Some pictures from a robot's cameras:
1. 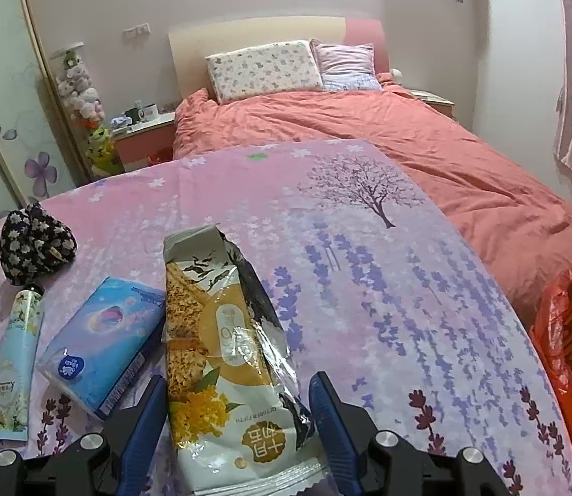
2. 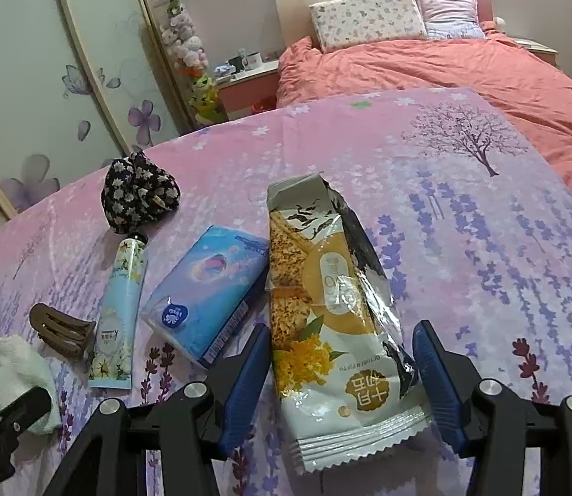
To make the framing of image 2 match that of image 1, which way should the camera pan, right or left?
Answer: right
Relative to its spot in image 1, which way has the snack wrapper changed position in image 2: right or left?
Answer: right
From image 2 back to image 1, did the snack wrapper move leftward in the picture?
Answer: yes
